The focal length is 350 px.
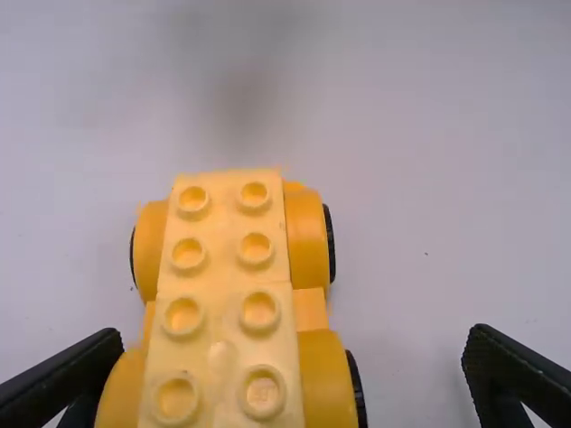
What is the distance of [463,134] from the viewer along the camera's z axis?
169mm

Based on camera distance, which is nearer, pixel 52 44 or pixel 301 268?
pixel 301 268

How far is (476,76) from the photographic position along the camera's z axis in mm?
196

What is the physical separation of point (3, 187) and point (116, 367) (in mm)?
125

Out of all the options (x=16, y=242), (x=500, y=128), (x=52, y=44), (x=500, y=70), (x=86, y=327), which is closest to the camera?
(x=86, y=327)

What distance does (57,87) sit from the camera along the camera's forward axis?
7.93 inches

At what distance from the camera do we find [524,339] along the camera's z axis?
0.369ft

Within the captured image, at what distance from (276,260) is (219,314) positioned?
0.02 metres

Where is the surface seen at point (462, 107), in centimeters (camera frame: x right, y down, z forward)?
(9.2, -5.6, 18.1)

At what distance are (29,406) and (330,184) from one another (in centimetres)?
12.1

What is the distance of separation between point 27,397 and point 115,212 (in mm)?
95

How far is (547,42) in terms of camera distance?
0.21 metres

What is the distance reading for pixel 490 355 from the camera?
81 millimetres

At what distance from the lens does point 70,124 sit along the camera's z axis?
7.16 inches

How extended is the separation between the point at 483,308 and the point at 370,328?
40mm

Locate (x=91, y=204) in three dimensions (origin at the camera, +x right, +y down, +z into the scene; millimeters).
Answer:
(-82, -4, 151)

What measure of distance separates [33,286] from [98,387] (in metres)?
0.07

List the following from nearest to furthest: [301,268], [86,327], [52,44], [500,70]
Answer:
[301,268] < [86,327] < [500,70] < [52,44]

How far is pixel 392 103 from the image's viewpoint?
184mm

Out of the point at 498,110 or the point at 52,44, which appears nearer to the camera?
the point at 498,110

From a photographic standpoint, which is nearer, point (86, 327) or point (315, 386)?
point (315, 386)

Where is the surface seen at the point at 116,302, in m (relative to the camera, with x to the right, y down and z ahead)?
(-0.060, 0.032, 0.125)

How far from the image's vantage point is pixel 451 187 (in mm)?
151
